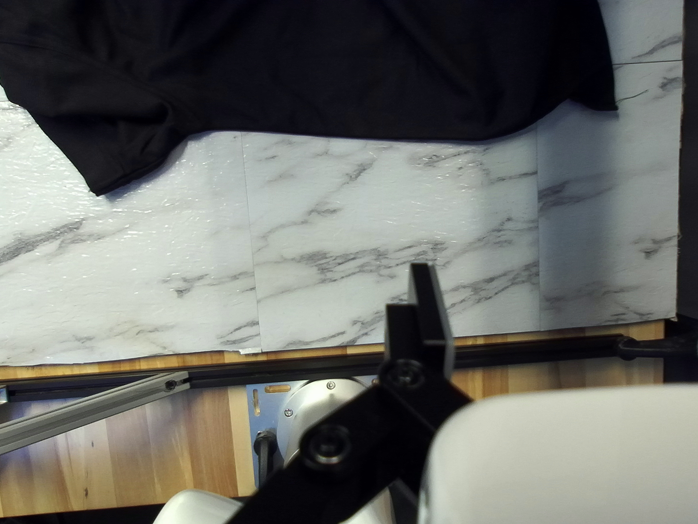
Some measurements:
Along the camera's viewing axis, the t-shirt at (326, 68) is 518 mm out.
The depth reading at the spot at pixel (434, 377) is 99 mm.
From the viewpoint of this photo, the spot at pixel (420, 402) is 93 mm away.
